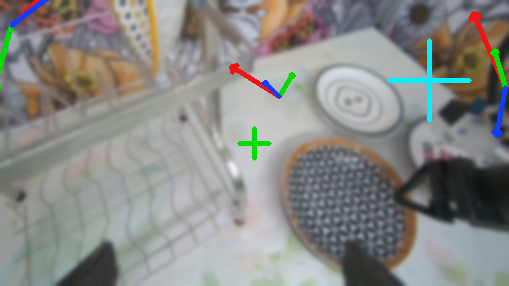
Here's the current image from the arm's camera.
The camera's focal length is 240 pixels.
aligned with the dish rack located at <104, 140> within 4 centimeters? No.
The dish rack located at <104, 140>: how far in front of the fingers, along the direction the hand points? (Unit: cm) 2.8 centimeters.
